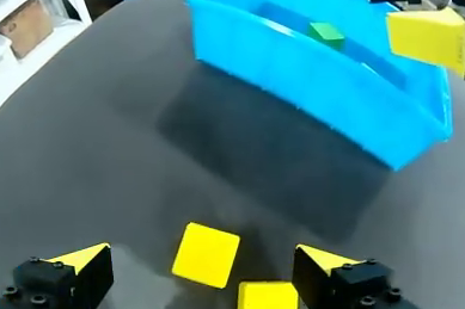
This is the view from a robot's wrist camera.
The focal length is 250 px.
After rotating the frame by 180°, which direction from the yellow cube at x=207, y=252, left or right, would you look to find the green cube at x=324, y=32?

left

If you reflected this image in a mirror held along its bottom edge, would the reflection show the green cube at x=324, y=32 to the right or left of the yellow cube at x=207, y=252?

right

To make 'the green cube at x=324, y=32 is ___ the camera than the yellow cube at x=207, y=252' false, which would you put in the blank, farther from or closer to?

closer to

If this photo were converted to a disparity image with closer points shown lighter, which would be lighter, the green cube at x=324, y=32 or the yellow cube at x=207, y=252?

the yellow cube

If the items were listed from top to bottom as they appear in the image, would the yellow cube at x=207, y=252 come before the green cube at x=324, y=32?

no

